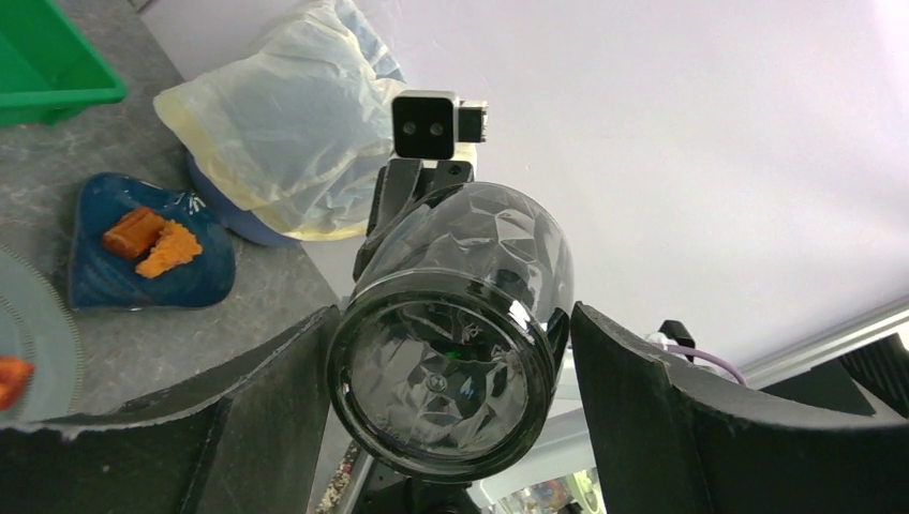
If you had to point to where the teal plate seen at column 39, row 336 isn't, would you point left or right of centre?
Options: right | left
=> right
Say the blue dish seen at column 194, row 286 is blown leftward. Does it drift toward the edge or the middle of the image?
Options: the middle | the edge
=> the edge
